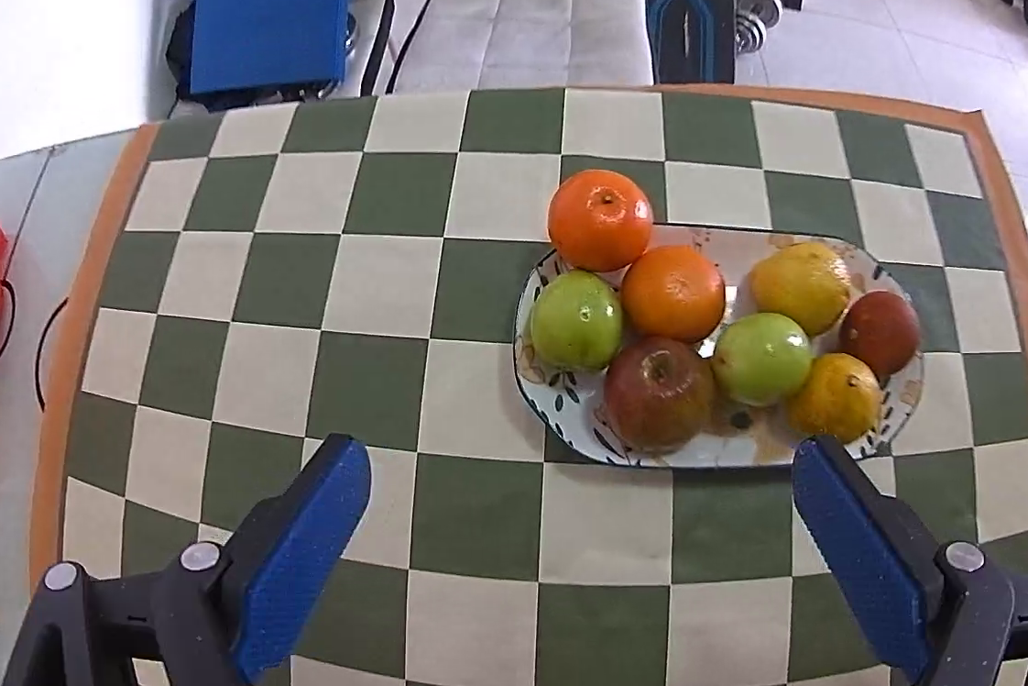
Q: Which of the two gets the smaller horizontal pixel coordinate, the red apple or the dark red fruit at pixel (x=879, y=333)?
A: The red apple.
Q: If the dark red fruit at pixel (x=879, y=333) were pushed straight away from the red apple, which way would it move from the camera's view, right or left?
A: Right.
